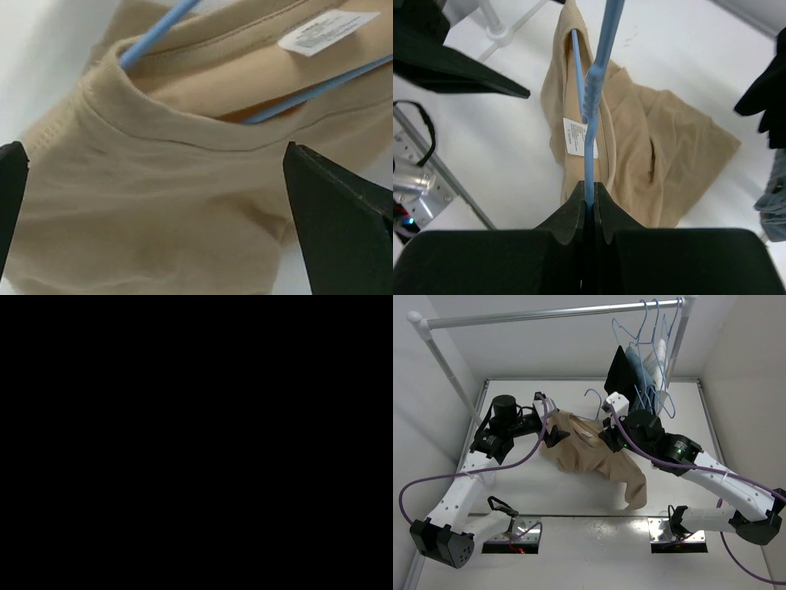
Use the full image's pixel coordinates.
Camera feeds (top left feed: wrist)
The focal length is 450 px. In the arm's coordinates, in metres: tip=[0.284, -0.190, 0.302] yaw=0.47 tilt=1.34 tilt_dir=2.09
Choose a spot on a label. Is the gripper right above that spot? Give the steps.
Label: pixel (329, 32)
Where the gripper would land: (233, 262)
Error right in the image ≈ 0.067 m
Error up in the image ≈ 0.049 m
Image right, in the arm's axes = (cos(yaw), sin(yaw)) = (cos(0.47), sin(0.47)) = (0.892, 0.453)
Image up, in the arm's axes = (-sin(yaw), cos(yaw)) = (-0.453, 0.892)
Move = error right × image right + error up × image up = 0.067 × (0.892, 0.453) + 0.049 × (-0.453, 0.892) = (0.038, 0.074) m
Target = tip + move = (0.284, -0.190) + (0.038, 0.074) = (0.322, -0.116) m
Distance to move = √(0.038² + 0.074²) = 0.083 m
Lined up (within 0.02 m)? 0.083 ≥ 0.02, so no
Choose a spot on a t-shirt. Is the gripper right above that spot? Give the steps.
T-shirt: pixel (148, 215)
Where the gripper would land: (233, 262)
Error right in the image ≈ -0.024 m
Error up in the image ≈ -0.001 m
Image right, in the arm's axes = (cos(yaw), sin(yaw)) = (cos(0.47), sin(0.47)) = (0.892, 0.453)
Image up, in the arm's axes = (-sin(yaw), cos(yaw)) = (-0.453, 0.892)
Move = error right × image right + error up × image up = -0.024 × (0.892, 0.453) + (-0.001) × (-0.453, 0.892) = (-0.021, -0.012) m
Target = tip + move = (0.284, -0.190) + (-0.021, -0.012) = (0.263, -0.202) m
Distance to move = √((-0.021)² + (-0.012)²) = 0.024 m
Lined up (within 0.02 m)? 0.024 ≥ 0.02, so no
